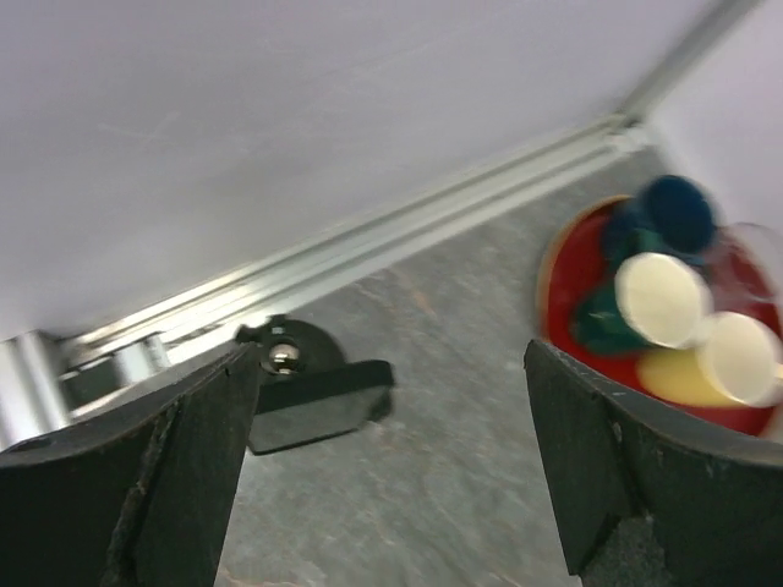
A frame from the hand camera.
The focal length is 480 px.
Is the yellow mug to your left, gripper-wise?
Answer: No
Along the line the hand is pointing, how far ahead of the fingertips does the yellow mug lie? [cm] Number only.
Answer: 13.3
